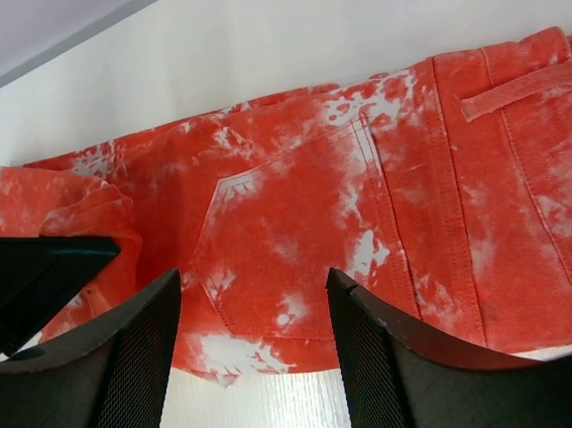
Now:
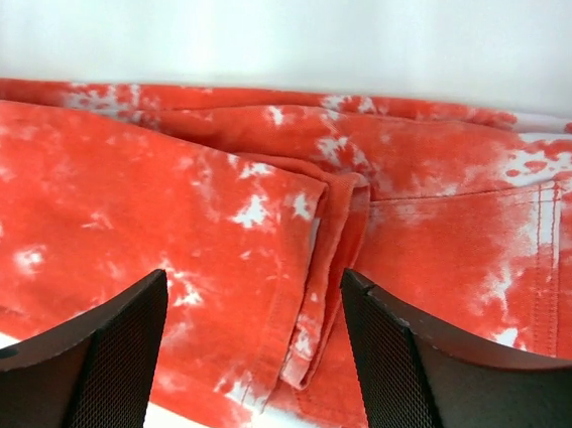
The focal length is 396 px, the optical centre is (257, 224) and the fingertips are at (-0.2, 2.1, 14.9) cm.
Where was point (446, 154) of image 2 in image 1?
[287, 118]
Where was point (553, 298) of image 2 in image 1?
[386, 198]
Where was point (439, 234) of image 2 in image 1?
[301, 175]
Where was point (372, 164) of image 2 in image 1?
[247, 140]
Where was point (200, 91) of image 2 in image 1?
[148, 131]
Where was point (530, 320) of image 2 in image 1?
[377, 220]
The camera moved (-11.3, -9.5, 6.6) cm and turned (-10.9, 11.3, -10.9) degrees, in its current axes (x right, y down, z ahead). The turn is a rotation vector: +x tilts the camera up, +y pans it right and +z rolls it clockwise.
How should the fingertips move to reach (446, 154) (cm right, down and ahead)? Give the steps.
In image 1: (287, 118)
Lens distortion: small
Without the rotation = (287, 118) rotated by (10.9, -11.3, 10.9) degrees = (237, 33)
Shift in x = 237 − 446 = -209 px
Pixels from centre = 237 − 257 = -20 px
Depth = (focal length × move right − pixels from centre × move ahead) ÷ shift = (396 × (-11.3) − (-20) × 6.6) ÷ (-209) = (-4474.8 − (-132)) ÷ (-209) = -4342.8 ÷ (-209) = 20.8 cm
Right of the camera = (x − centre x) × depth ÷ focal length = (446 − 257) × 20.8 ÷ 396 = 9.9 cm
Down from the camera = (y − centre y) × depth ÷ focal length = (154 − 224) × 20.8 ÷ 396 = -3.7 cm
Offset = (right, down, depth) − fingertips = (9.9, -3.7, 20.8) − (-0.2, 2.1, 14.9) = (10.1, -5.8, 5.9) cm
Would closing now pinch that exact spot? no
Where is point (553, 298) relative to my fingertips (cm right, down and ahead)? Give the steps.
In image 1: (386, 198)
Lens distortion: small
Without the rotation = (386, 198) rotated by (10.9, -11.3, 10.9) degrees = (316, 141)
Shift in x = 316 − 553 = -237 px
Pixels from centre = 316 − 257 = 59 px
Depth = (focal length × move right − pixels from centre × move ahead) ÷ shift = (396 × (-11.3) − 59 × 6.6) ÷ (-237) = (-4474.8 − 389.4) ÷ (-237) = -4864.2 ÷ (-237) = 20.5 cm
Right of the camera ≈ 15.5 cm
Down from the camera ≈ 3.9 cm
Offset = (right, down, depth) − fingertips = (15.5, 3.9, 20.5) − (-0.2, 2.1, 14.9) = (15.7, 1.8, 5.6) cm
Would closing now pinch that exact spot? no
